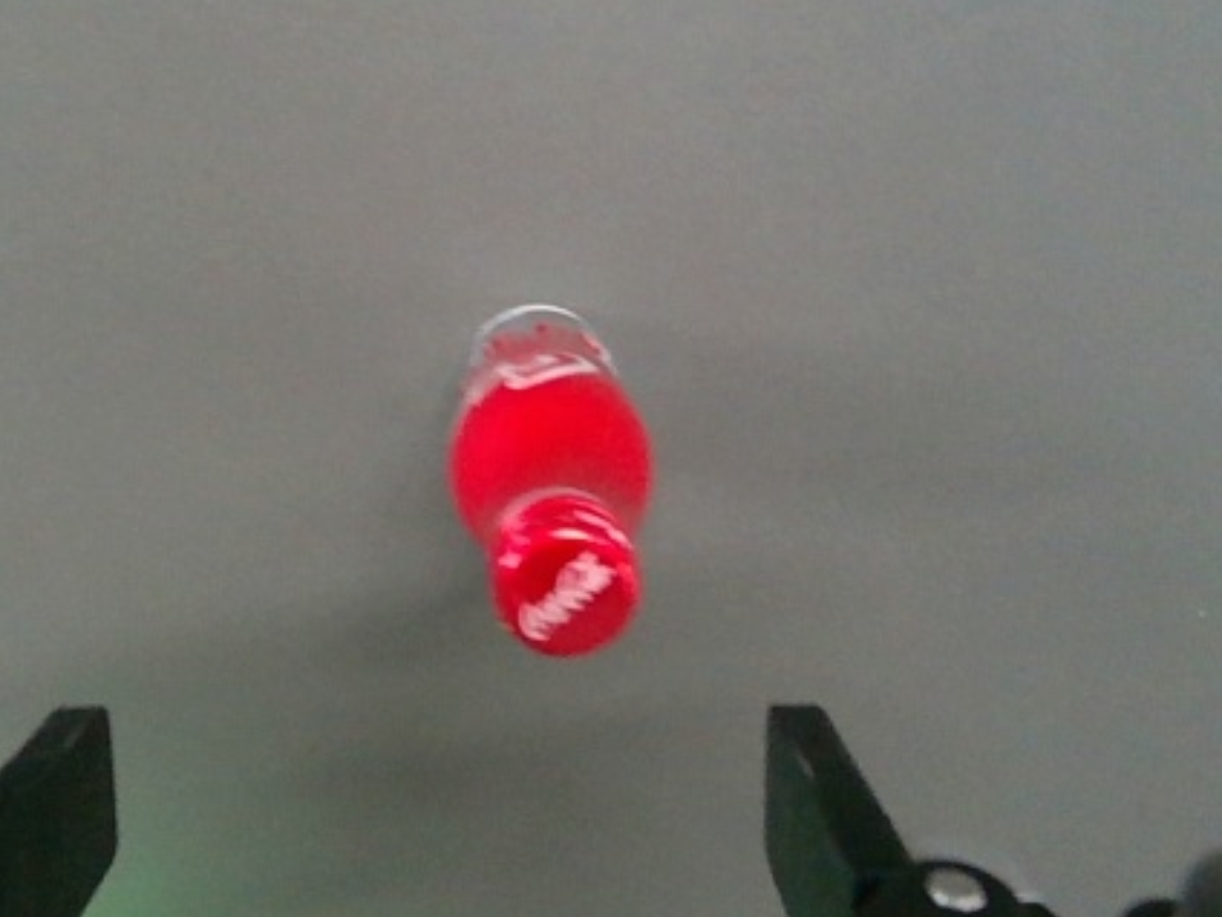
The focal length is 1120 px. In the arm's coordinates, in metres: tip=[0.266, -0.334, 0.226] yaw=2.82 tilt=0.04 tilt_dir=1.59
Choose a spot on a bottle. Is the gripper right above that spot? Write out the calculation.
Bottle: at (551, 451)
Spot straight below the gripper: (451, 500)
Offset right in the picture ~ 0.022 m
Offset up in the picture ~ 0.015 m
Picture right, in the arm's axes = (cos(yaw), sin(yaw)) = (cos(2.82), sin(2.82)) = (-0.949, 0.316)
Picture up, in the arm's axes = (-sin(yaw), cos(yaw)) = (-0.316, -0.949)
Move = offset right * picture right + offset up * picture up = 0.022 * (-0.949, 0.316) + 0.015 * (-0.316, -0.949) = (-0.026, -0.007) m
Goal = tip + move = (0.266, -0.334) + (-0.026, -0.007) = (0.240, -0.341) m
Distance to move = sqrt((-0.026)**2 + (-0.007)**2) = 0.027 m
Lined up (within 0.02 m)? 0.027 >= 0.02, so no
